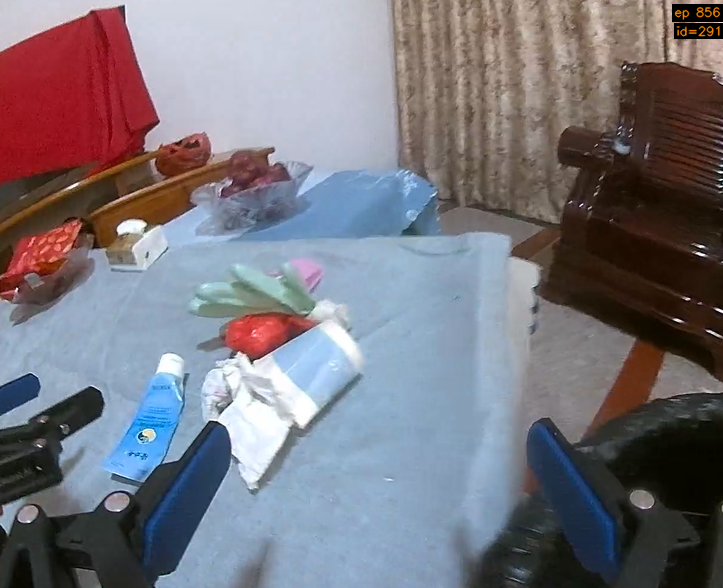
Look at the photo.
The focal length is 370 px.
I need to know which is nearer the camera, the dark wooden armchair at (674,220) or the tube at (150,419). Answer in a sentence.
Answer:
Between the tube at (150,419) and the dark wooden armchair at (674,220), the nearer to the camera turns out to be the tube.
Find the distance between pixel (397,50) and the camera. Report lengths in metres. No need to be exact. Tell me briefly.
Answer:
The camera sees pixel (397,50) at a depth of 2.17 m.
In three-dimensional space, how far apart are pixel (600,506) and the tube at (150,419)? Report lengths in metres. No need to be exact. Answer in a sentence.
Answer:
The segment joining pixel (600,506) and the tube at (150,419) has a length of 0.32 m.
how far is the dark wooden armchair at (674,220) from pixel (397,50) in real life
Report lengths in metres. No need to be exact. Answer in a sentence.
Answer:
The distance separating pixel (397,50) and the dark wooden armchair at (674,220) is roughly 2.06 m.
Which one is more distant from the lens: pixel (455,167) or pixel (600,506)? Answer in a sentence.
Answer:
Between pixel (455,167) and pixel (600,506), the one lying at greater depth is pixel (455,167).
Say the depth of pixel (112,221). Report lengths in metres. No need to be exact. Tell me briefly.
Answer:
The camera is separated from pixel (112,221) by 1.12 m.
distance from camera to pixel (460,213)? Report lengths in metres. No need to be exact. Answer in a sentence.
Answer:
The estimated depth of pixel (460,213) from the camera is 2.18 m.
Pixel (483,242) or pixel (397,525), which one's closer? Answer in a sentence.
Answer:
Of pixel (397,525) and pixel (483,242), the camera is closer to pixel (397,525).
